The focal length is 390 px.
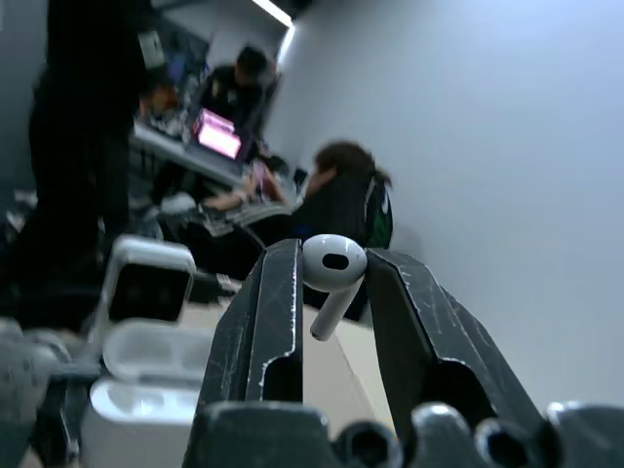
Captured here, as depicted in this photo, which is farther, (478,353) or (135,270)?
(135,270)

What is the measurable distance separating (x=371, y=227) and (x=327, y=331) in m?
0.966

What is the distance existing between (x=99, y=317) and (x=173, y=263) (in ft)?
0.161

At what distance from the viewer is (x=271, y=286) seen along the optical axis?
0.233ft

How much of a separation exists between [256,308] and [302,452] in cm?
2.7

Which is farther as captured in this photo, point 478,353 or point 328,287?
point 328,287

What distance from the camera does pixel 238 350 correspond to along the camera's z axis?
60 millimetres

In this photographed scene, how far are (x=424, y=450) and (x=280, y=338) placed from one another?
0.025 m

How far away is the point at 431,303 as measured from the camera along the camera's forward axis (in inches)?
2.69

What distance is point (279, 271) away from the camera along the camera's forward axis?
0.250 ft

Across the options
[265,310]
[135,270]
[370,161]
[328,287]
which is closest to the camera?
[265,310]

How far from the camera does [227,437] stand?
45mm

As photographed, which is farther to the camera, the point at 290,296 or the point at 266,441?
the point at 290,296

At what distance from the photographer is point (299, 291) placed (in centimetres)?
7.1

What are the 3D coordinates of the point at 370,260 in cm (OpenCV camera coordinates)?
(1.6, 0.7, 9.7)

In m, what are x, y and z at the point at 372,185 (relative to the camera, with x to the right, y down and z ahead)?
(0.182, -0.130, 1.076)

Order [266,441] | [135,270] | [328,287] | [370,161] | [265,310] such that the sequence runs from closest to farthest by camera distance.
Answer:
[266,441], [265,310], [328,287], [135,270], [370,161]

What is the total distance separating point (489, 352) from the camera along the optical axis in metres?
0.062

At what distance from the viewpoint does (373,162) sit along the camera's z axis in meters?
1.139

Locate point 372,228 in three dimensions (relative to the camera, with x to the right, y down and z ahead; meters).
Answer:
(0.182, -0.011, 1.073)

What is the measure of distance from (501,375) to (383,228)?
3.538ft

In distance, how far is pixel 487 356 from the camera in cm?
6.1

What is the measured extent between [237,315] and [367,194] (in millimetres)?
1018
